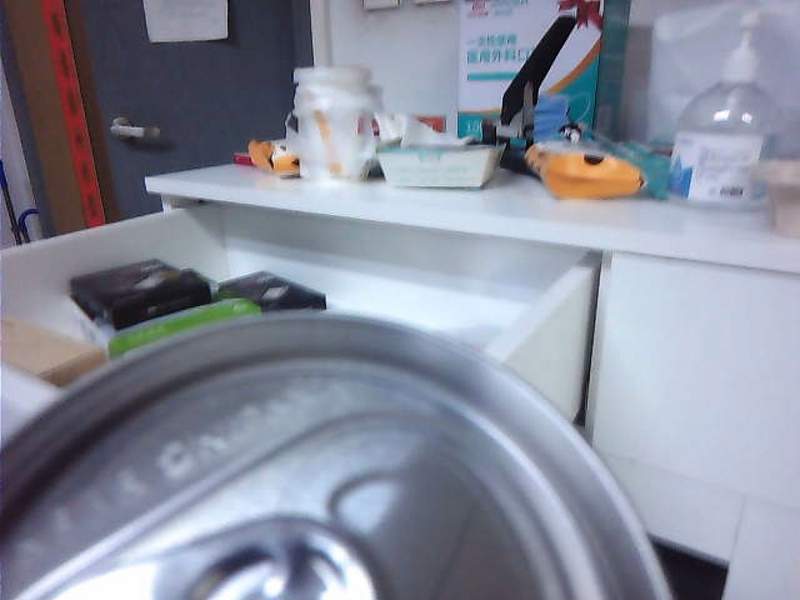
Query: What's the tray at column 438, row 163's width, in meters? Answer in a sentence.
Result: The tray at column 438, row 163 has a width of 0.042 meters.
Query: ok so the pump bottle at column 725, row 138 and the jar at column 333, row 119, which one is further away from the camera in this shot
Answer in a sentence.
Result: Looking at the pump bottle at column 725, row 138 and the jar at column 333, row 119, the one further back is the jar.
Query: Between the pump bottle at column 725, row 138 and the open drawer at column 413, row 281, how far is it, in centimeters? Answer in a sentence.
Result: The straight-line distance between the open drawer at column 413, row 281 and the pump bottle at column 725, row 138 is 30.1 centimeters.
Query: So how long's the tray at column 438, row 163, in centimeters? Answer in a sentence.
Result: Measured along its longest side, the tray at column 438, row 163 is about 13.1 centimeters.
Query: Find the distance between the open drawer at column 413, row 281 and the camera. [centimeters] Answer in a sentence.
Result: The open drawer at column 413, row 281 lies at roughly 57.4 centimeters from the camera.
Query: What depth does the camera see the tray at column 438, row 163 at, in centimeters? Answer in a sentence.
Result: The range from the camera to the tray at column 438, row 163 is 61.3 centimeters.
